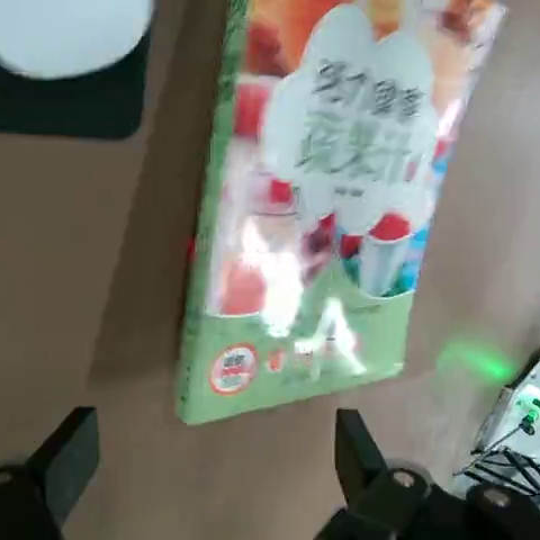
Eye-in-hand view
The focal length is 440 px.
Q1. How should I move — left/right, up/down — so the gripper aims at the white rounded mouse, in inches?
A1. Left 1.9 inches and up 4.8 inches

